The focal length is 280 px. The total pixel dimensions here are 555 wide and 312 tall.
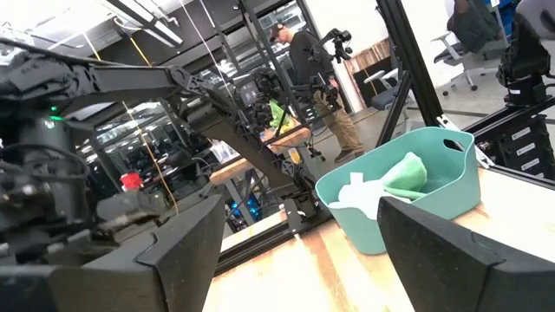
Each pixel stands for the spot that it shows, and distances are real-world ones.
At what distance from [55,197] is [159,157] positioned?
4463 millimetres

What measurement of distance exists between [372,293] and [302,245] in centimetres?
23.3

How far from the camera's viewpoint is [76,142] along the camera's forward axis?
1.015 ft

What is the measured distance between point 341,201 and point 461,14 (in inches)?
146.97

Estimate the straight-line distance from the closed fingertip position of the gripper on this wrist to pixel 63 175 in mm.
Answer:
264

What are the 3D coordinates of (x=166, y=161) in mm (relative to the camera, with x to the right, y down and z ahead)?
(-1771, 45, 4388)

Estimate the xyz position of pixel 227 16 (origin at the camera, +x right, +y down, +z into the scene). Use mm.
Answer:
(-700, -1926, 3791)

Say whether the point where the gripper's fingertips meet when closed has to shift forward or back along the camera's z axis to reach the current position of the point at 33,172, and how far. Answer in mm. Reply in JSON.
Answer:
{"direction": "forward", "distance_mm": 140}

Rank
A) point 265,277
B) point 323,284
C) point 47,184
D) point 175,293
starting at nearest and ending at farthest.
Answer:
point 175,293 < point 47,184 < point 323,284 < point 265,277

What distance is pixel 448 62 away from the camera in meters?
3.687

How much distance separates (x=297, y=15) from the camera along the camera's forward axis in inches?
152.05

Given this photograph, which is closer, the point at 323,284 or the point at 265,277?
the point at 323,284

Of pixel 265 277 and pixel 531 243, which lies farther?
pixel 265 277

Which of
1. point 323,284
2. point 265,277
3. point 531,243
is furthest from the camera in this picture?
point 265,277

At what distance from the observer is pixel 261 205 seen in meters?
2.631

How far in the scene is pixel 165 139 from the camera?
14.337 feet

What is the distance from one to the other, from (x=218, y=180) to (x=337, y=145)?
2.067 metres

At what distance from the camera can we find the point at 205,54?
3.917 m

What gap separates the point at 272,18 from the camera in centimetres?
386.3

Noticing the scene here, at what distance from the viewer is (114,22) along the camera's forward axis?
3.760 m

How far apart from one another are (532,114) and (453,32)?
3395 millimetres

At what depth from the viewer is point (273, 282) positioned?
57.0 cm

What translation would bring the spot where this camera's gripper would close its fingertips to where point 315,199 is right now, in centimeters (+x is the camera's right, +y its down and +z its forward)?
(7.9, 8.2, 58.5)

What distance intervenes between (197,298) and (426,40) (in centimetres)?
434.8

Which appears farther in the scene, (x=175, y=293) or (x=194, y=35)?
(x=194, y=35)

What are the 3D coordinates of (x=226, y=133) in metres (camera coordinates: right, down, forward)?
(-0.098, -0.047, 0.527)

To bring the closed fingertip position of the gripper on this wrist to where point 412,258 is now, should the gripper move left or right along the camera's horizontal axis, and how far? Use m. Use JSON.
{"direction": "right", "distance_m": 0.030}
